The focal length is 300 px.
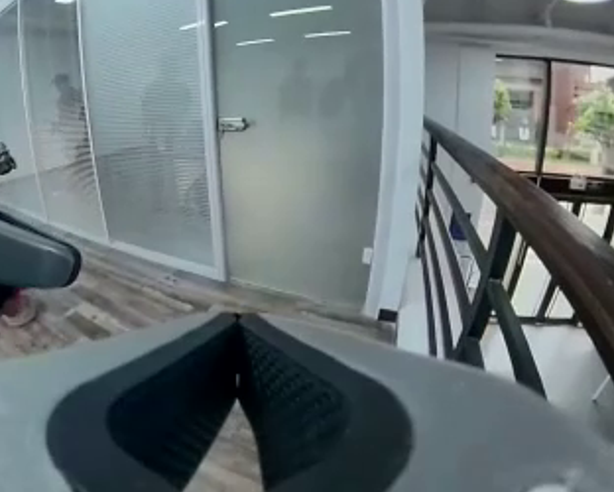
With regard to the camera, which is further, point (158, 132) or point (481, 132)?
point (481, 132)

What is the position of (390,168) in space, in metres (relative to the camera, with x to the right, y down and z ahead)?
(0.382, -0.333, 1.320)

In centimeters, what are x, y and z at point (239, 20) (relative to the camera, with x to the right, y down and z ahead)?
(-30.0, -110.6, 117.3)

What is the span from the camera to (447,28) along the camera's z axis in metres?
3.061

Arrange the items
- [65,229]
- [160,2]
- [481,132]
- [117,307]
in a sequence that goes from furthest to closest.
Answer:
1. [481,132]
2. [65,229]
3. [117,307]
4. [160,2]

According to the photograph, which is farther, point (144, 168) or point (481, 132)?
point (481, 132)

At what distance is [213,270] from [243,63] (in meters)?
1.305

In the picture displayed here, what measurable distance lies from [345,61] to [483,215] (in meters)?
4.069

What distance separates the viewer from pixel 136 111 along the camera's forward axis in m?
1.538

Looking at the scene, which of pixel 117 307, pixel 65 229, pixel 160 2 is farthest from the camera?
pixel 65 229

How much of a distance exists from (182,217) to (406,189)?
52.84 inches

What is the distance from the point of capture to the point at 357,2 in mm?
1037

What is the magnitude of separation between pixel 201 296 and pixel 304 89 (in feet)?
4.400

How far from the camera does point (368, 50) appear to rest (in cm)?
113.3

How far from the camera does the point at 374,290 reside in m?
1.630

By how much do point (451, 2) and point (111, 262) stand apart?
4.811 m

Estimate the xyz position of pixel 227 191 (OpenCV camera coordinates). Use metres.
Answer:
(-0.454, -0.302, 1.659)

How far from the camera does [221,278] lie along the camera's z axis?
1937 mm

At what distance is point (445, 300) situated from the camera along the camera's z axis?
3.836 feet

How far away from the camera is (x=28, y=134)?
1973 millimetres

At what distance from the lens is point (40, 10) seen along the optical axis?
131.9 cm

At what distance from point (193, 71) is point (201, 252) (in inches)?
45.21

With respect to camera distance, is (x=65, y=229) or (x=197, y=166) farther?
(x=65, y=229)
